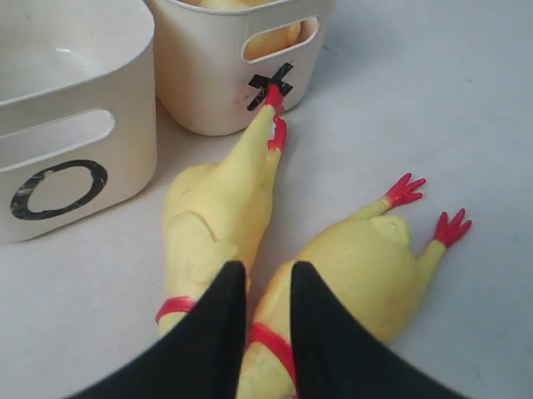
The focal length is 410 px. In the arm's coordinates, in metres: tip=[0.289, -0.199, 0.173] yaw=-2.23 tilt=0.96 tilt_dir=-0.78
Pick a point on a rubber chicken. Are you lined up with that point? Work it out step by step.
Rubber chicken: pixel (217, 211)
Spot straight below the gripper: (218, 387)
Gap right in the image ≈ -0.013 m
Gap up in the image ≈ 0.087 m
Image right, in the arm's axes = (cos(yaw), sin(yaw)) = (cos(-2.23), sin(-2.23)) = (-0.612, -0.790)
Image up, in the arm's axes = (-sin(yaw), cos(yaw)) = (0.790, -0.612)
Move = gap right × image right + gap up × image up = -0.013 × (-0.612, -0.790) + 0.087 × (0.790, -0.612) = (0.077, -0.043) m
Goal = tip + move = (0.289, -0.199) + (0.077, -0.043) = (0.366, -0.242) m
Distance to move = √(0.077² + (-0.043)²) = 0.088 m
Lined up (within 0.02 m)? 0.088 ≥ 0.02, so no
